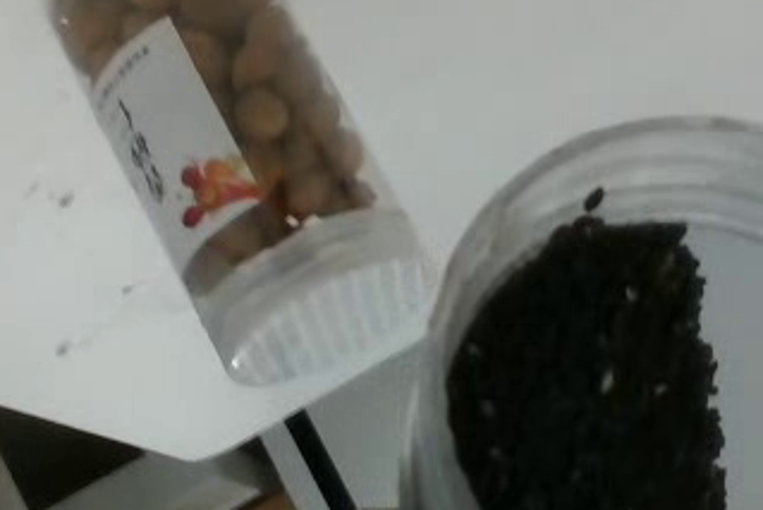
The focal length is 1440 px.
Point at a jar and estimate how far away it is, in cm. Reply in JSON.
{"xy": [285, 233], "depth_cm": 37.0}
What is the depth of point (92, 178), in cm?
51.1
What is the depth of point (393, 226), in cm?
38.1
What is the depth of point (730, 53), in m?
0.714
